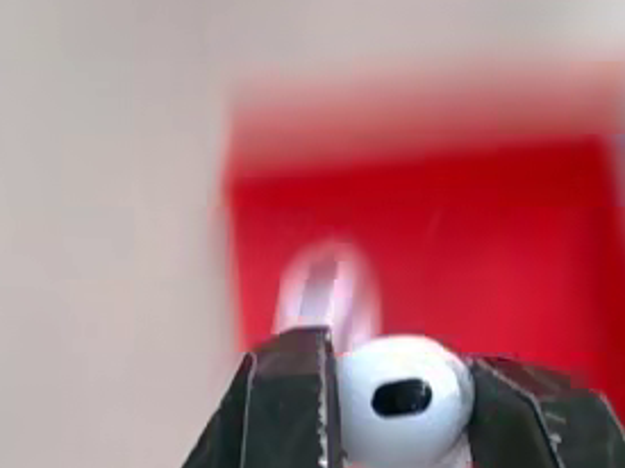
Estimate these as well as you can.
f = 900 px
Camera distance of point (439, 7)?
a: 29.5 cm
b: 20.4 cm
b: 20.4 cm
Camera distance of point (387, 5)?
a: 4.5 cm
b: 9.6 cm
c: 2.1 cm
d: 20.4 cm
d: 20.4 cm
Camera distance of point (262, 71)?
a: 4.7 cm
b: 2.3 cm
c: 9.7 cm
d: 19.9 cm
d: 19.9 cm
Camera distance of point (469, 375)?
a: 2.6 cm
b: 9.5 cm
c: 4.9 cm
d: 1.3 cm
b: 9.5 cm
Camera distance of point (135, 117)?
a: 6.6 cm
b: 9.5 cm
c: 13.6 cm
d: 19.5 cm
d: 19.5 cm
